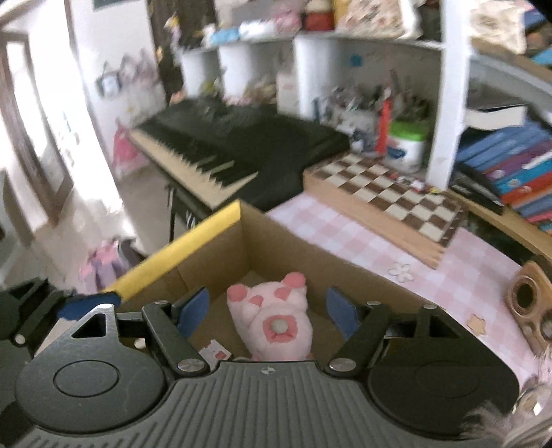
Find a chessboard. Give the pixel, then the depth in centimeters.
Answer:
(390, 196), 37.9 centimeters

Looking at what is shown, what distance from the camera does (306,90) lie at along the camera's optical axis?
0.627m

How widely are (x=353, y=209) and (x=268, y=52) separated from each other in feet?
2.775

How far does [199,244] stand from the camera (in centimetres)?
26.1

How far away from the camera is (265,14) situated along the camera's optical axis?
0.705m

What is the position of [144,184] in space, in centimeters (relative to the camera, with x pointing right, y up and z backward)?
(-111.1, 41.3, -216.2)

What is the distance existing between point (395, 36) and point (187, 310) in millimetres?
466

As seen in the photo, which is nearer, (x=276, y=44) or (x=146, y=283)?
(x=146, y=283)

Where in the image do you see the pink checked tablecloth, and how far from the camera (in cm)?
[345, 248], 36.9 cm

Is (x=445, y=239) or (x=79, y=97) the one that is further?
(x=79, y=97)

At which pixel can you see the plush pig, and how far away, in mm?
(273,324), 207 mm

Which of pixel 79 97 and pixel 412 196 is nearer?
pixel 412 196

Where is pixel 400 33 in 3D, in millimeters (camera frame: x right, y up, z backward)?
(214, 312, -279)

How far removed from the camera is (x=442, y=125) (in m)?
0.327

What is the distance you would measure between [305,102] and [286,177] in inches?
12.50

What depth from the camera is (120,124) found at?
1.919 meters

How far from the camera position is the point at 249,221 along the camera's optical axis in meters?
0.284

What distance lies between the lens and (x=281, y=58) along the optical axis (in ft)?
2.830

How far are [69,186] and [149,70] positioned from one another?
169.2 centimetres

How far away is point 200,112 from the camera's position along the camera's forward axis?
2.813ft
